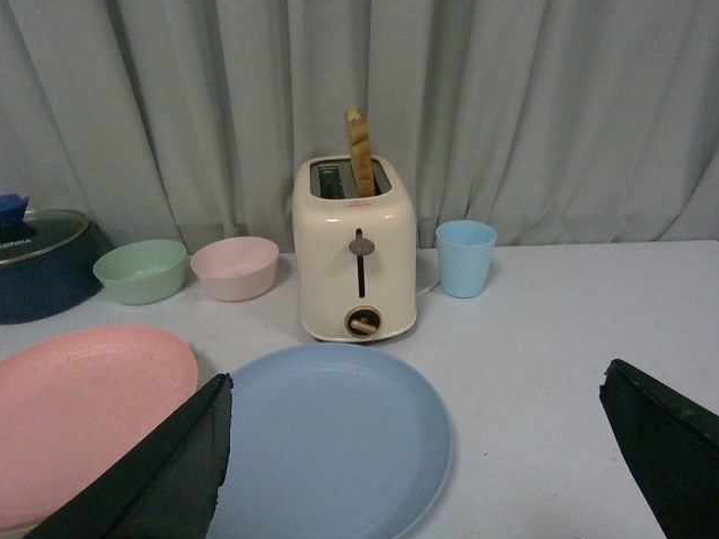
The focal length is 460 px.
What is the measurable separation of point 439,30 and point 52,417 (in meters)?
0.590

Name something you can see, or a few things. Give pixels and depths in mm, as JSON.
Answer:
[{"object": "blue plate", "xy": [328, 441], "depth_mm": 395}]

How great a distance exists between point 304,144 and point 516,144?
0.285 meters

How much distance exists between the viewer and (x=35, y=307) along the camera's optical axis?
570 mm

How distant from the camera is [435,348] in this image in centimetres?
51.1

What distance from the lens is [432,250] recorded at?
709 millimetres

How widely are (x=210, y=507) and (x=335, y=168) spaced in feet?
1.692

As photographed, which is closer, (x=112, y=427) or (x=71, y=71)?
(x=112, y=427)

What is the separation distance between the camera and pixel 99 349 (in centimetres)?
50.4

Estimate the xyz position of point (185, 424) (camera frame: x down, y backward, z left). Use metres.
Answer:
(0.027, -0.080, 0.031)

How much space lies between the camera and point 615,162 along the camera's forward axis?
2.068ft

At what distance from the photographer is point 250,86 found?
1.823ft

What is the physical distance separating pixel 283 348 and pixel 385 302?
13.4 centimetres

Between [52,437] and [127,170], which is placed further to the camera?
[127,170]

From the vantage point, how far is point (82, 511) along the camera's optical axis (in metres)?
0.062

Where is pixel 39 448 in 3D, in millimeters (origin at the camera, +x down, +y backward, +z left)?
(159, -399, 285)

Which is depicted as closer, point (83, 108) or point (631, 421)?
point (631, 421)

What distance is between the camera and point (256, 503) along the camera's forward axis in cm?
34.6
